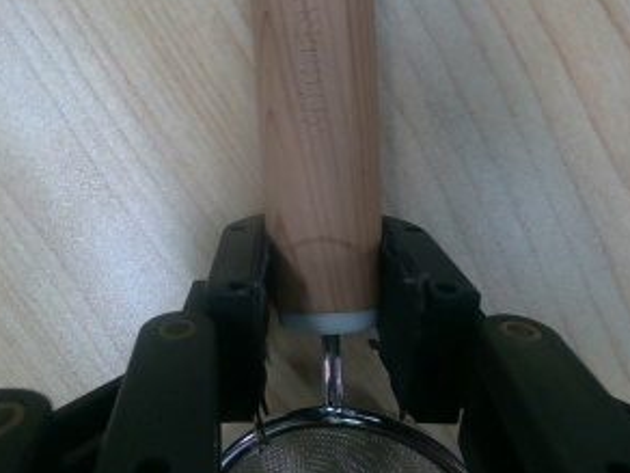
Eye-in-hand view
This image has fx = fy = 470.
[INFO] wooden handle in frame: yes
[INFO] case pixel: not in this picture
